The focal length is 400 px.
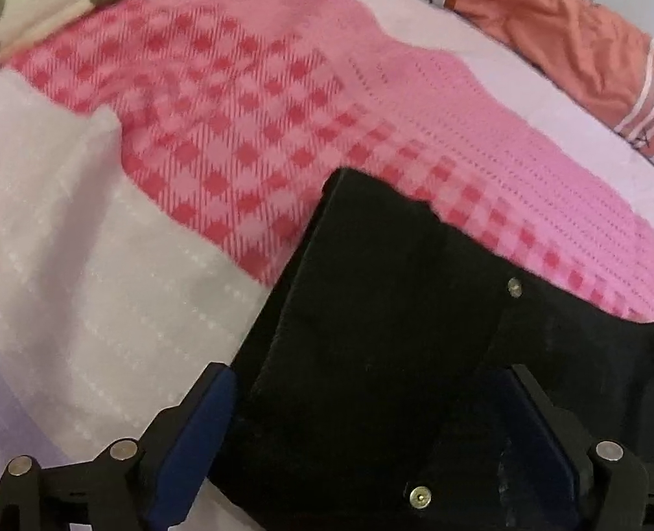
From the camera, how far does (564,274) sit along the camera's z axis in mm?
249

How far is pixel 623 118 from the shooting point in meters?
0.375

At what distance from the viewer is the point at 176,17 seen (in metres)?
0.249

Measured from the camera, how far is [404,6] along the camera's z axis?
38.0 centimetres

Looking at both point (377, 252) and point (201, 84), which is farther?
point (201, 84)

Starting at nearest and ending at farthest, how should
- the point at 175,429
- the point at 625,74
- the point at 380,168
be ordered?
the point at 175,429
the point at 380,168
the point at 625,74

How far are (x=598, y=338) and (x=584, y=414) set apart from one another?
5.1 cm

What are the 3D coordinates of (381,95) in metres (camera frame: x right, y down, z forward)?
(0.041, -0.134, 0.291)

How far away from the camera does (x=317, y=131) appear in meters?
0.255

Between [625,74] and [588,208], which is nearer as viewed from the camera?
[588,208]

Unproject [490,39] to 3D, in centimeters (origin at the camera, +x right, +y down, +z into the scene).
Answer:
(19.5, -28.0, 40.2)

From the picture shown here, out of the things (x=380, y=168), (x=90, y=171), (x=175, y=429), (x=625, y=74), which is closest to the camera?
(x=175, y=429)

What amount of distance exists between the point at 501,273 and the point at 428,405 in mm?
76

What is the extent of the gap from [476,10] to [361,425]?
0.488 m

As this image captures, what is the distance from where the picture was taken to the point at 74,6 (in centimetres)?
24.3

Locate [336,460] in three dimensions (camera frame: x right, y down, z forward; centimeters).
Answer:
(0.2, 7.4, 13.7)

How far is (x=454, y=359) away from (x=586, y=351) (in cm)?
10.1

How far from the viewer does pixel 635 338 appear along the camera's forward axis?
222 millimetres

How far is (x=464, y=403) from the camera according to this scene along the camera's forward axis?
0.524ft

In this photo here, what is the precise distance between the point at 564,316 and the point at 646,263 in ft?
0.648

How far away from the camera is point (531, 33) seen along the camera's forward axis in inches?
15.13

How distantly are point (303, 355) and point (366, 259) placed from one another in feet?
0.154
